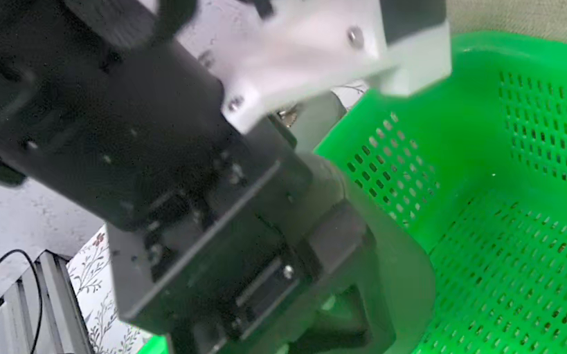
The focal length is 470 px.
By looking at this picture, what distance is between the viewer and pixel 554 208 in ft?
0.91

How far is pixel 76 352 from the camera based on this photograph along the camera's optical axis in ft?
1.73

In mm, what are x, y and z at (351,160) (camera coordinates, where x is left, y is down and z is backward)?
(-45, -10, -302)

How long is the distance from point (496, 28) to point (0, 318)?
67.8cm

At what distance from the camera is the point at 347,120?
1.007ft

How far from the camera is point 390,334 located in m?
0.19

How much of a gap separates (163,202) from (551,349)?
21.5 centimetres

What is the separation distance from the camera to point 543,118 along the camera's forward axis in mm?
255

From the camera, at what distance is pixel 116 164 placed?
0.15 m

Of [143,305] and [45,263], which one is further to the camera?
[45,263]

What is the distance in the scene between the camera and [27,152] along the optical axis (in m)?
0.14

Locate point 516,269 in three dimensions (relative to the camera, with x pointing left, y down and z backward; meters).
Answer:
(-0.149, 0.055, -0.270)

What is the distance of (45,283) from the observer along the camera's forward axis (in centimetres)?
67.7

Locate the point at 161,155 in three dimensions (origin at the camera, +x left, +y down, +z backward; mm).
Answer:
(32, -5, -149)

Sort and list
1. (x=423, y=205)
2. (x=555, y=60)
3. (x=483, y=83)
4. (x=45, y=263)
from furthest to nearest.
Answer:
(x=45, y=263) → (x=423, y=205) → (x=483, y=83) → (x=555, y=60)

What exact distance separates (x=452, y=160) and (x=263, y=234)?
8.62 inches

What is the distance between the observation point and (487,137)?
0.31 m

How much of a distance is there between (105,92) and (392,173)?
21.5 cm

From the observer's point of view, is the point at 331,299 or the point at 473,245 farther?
the point at 473,245

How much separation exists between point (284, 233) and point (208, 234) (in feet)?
0.07

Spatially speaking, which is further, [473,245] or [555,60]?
[473,245]

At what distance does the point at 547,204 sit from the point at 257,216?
0.23m

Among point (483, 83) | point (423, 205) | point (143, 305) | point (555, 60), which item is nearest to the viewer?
point (143, 305)
